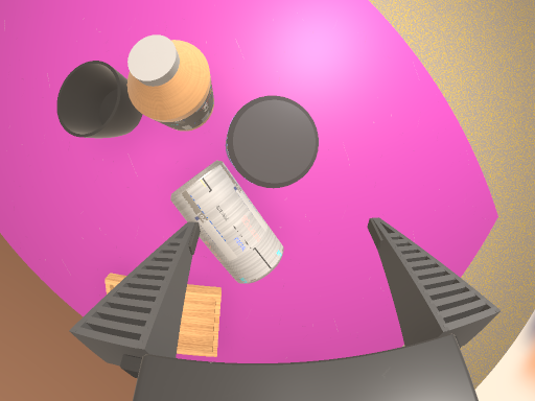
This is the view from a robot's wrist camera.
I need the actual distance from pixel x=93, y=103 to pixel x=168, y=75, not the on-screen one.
~175 millimetres
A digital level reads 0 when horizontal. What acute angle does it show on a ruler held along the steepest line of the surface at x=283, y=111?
~0°
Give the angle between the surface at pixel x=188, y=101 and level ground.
~57°
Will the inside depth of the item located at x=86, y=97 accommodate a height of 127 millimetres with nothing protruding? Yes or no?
No
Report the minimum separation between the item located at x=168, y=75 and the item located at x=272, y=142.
~28 millimetres
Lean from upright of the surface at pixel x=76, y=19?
~90°
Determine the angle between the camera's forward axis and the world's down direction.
~15°
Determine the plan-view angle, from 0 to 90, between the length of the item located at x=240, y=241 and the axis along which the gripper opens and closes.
~57°
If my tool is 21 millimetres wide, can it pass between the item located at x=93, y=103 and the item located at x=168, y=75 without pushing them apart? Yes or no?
No
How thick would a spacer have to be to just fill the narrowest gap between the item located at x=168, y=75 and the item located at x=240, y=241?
~43 millimetres
